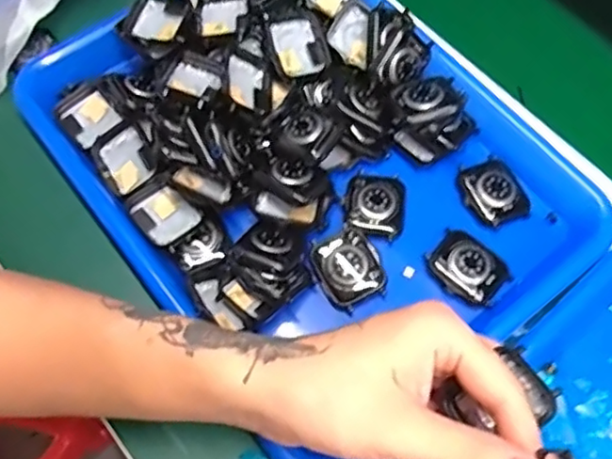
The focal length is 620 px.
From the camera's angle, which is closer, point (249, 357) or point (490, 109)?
point (249, 357)

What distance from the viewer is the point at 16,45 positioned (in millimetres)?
440

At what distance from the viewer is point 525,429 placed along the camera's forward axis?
0.821 ft

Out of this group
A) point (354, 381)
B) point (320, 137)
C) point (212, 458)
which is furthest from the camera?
point (320, 137)

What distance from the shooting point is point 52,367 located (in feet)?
0.971

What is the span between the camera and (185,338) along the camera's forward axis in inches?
11.16

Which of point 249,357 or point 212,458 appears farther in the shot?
point 212,458

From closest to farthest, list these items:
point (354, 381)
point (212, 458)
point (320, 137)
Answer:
1. point (354, 381)
2. point (212, 458)
3. point (320, 137)

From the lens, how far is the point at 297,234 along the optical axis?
1.235 ft

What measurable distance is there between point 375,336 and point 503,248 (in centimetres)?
16.0

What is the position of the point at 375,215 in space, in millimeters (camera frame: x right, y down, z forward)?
(43, -8, 387)

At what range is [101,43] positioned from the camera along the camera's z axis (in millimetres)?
435

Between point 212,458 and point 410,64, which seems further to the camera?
point 410,64

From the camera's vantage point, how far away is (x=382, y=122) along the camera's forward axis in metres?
0.401

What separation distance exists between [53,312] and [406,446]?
7.05 inches

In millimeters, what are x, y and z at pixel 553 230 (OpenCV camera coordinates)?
(156, 1, 394)

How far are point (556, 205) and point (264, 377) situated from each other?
9.42 inches

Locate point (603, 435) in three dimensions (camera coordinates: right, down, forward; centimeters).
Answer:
(16.2, 11.2, 34.0)

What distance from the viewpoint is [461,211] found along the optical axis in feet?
1.303

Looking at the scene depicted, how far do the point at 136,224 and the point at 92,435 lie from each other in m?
0.663

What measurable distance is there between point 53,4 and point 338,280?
293mm

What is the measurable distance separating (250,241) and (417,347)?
0.143 metres

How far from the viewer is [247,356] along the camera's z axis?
27.0 centimetres
